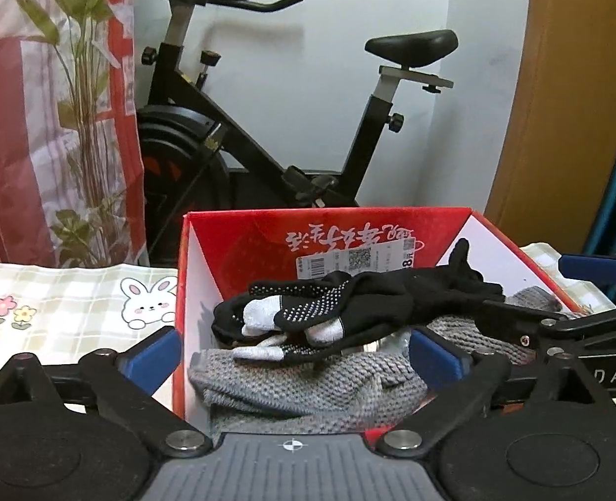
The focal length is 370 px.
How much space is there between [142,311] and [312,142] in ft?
3.26

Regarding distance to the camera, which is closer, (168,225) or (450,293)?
(450,293)

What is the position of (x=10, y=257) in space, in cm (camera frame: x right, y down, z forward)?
(-47.8, 1.4, 45.4)

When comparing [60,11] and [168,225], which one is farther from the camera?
[168,225]

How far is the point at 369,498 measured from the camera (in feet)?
0.15

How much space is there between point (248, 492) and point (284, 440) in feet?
0.05

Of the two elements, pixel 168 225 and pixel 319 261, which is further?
pixel 168 225

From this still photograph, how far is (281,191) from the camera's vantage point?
103.3cm

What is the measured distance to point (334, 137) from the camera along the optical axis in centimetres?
124.1

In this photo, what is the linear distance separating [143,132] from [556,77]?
1.03m

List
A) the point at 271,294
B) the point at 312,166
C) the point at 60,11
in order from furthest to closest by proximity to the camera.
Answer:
the point at 312,166 > the point at 60,11 > the point at 271,294

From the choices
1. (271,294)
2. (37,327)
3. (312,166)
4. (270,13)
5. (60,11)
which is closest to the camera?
(271,294)

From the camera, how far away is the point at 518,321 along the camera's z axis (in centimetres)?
15.3

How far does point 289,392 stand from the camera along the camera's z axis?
198 mm

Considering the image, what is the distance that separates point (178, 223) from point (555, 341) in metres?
1.09

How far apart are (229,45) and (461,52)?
74.9 centimetres

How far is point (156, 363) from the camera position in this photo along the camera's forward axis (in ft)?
0.36

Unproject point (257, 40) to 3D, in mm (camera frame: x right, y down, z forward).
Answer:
(-162, -688, 1067)

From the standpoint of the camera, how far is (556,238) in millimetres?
739

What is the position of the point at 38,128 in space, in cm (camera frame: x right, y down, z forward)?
(-45.3, -20.4, 47.8)

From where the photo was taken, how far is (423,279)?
10.07 inches

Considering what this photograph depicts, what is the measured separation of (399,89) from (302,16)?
408 millimetres

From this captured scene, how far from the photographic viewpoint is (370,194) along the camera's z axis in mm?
1371
